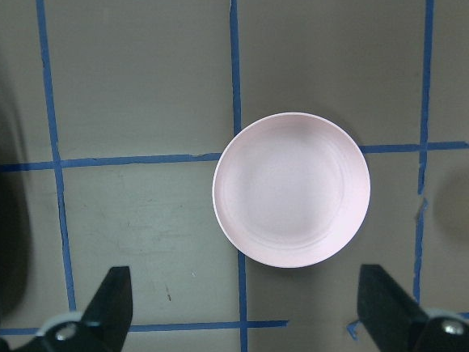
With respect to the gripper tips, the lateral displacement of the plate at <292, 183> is 8.0 cm to the right.
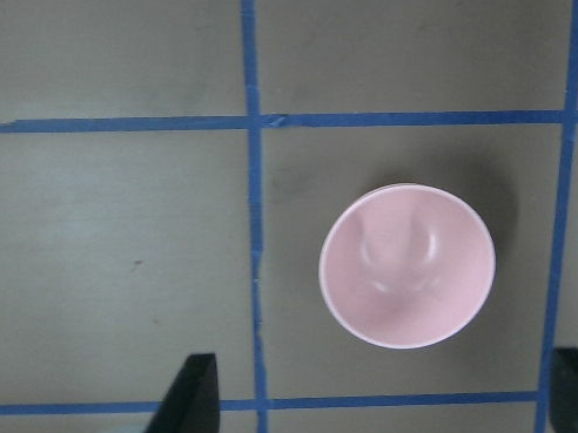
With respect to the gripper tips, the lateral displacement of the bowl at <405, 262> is 3.8 cm to the right.
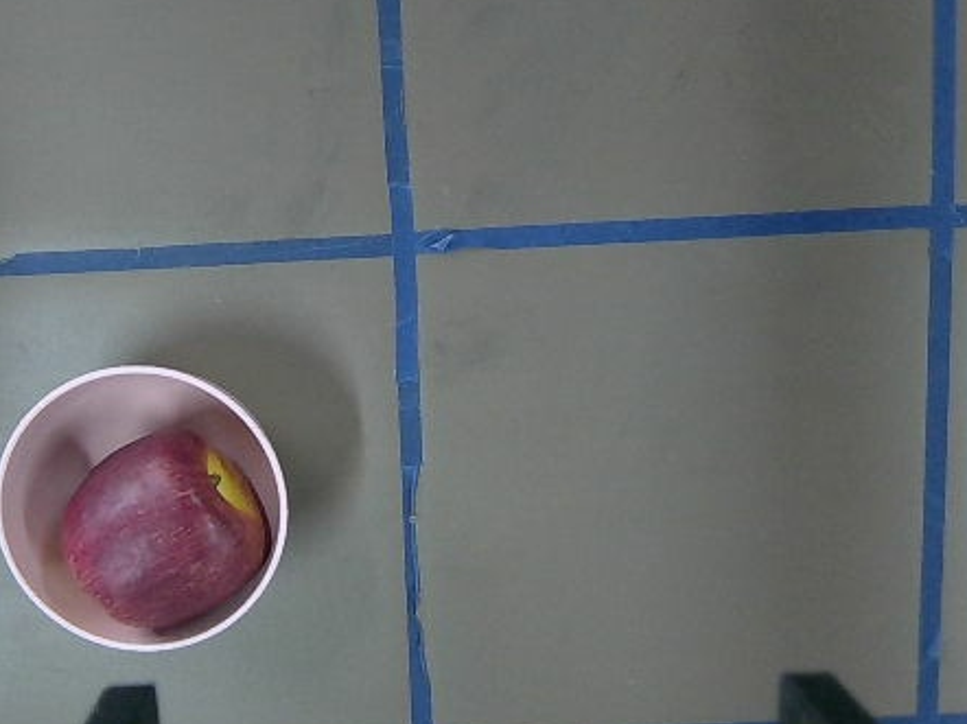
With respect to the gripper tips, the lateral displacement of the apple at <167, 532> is 10.1 cm to the left.
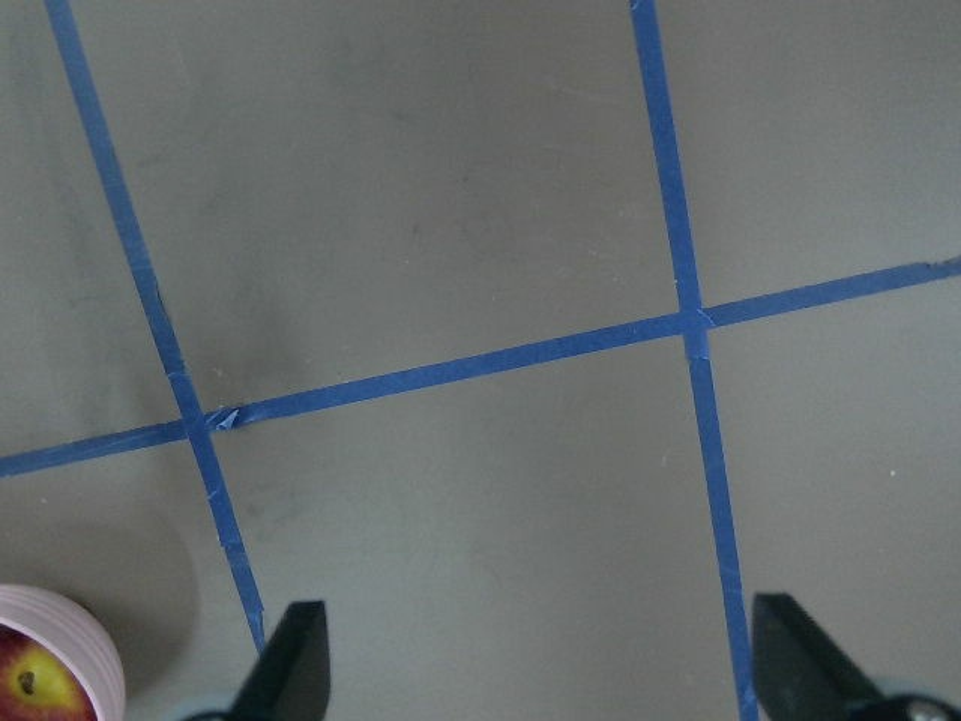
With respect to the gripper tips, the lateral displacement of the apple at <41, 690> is 21.0 cm to the left.
